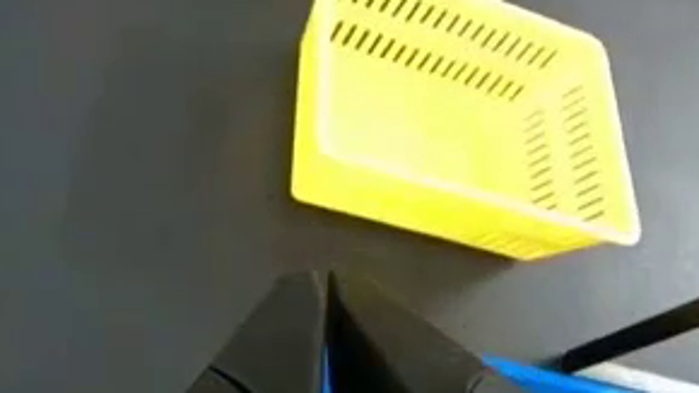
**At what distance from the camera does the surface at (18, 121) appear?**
About 295 mm.

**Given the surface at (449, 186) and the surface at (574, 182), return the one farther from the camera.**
The farther one is the surface at (574, 182).

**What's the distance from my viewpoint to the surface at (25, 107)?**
About 300 mm.

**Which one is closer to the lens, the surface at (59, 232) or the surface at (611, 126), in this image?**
The surface at (59, 232) is nearer the lens.

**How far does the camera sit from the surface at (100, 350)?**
Estimated at 272 mm.

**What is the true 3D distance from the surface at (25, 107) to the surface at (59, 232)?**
55 mm

